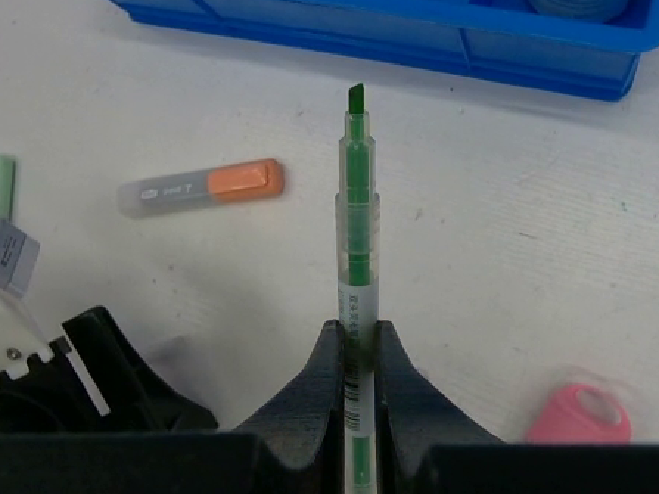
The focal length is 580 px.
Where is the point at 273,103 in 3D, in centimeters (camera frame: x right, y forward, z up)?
(-3.6, 37.8, 9.2)

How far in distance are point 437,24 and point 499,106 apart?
0.084 m

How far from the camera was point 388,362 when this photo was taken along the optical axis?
10.8 centimetres

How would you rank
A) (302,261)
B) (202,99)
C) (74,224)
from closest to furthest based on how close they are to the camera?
(302,261)
(202,99)
(74,224)

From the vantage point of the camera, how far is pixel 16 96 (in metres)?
0.454

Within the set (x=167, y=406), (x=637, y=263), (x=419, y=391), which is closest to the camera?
(x=419, y=391)

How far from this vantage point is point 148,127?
410mm

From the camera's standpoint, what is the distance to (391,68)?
352 millimetres

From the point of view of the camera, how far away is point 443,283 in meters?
0.331

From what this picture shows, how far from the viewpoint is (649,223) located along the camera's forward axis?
296mm

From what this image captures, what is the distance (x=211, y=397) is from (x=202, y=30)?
0.243 metres

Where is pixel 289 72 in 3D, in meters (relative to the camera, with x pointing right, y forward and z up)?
(-0.025, 0.376, 0.112)

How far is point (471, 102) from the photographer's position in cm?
33.4

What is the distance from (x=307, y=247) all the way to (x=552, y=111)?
6.46 inches

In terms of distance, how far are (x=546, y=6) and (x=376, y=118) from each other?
0.113m

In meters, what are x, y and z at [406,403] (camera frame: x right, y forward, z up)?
(0.012, 0.088, -0.024)

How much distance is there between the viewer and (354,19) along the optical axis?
1.007ft

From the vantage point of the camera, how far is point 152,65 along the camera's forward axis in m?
0.413

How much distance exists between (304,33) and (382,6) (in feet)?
0.303

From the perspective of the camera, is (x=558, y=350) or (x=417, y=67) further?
(x=417, y=67)

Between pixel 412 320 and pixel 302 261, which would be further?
pixel 302 261

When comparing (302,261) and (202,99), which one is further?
(202,99)

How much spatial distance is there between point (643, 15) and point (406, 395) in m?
0.231
